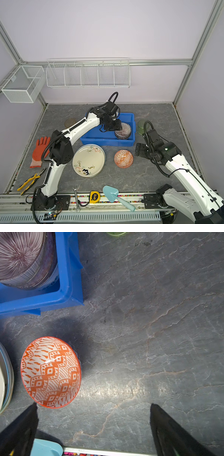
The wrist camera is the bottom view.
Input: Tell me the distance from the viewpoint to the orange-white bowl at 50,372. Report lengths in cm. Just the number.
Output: 24.8
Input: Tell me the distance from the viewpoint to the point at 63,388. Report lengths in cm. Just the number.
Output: 23.8
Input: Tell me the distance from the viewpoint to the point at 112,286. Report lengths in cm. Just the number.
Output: 23.5
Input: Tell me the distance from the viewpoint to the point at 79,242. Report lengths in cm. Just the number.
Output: 23.4
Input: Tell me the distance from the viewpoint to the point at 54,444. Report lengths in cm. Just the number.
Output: 27.2
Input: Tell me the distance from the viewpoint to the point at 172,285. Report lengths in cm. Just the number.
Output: 22.5
